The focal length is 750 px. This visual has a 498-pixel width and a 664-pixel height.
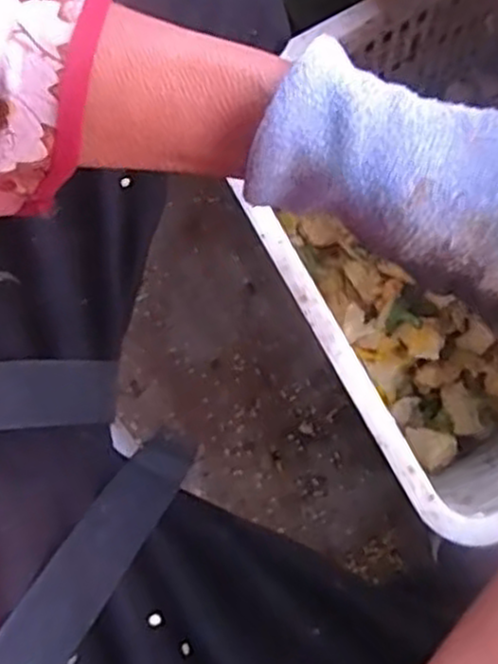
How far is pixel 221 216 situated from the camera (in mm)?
811

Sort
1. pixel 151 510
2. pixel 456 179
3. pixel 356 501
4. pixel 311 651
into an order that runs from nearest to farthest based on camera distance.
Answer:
pixel 456 179
pixel 311 651
pixel 151 510
pixel 356 501

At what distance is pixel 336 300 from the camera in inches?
27.73

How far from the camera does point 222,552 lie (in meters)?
0.401

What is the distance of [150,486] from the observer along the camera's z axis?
421 millimetres

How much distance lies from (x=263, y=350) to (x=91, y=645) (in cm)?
44.5

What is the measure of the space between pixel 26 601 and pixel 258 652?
0.344 ft

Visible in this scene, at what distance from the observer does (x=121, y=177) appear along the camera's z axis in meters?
0.385

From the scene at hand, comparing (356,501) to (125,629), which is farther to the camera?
(356,501)

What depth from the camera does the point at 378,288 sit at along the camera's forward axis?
69.4cm

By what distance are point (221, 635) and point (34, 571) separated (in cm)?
8.9

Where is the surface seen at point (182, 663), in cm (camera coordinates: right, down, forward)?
(-2.9, 14.6, 36.4)

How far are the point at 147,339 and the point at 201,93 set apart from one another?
591 mm

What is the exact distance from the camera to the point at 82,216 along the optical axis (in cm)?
38.4

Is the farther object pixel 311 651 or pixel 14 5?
pixel 311 651

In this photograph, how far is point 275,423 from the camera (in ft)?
2.595

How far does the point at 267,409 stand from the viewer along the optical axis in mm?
792

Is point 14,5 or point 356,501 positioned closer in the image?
point 14,5

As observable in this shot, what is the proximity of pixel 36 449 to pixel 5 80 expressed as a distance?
198mm

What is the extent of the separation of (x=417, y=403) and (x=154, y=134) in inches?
20.02

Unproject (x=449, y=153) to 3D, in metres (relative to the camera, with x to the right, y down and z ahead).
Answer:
(0.064, -0.057, 0.230)

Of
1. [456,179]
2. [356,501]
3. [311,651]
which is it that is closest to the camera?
[456,179]

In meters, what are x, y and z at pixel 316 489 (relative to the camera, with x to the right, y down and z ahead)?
(0.069, 0.154, 0.781)
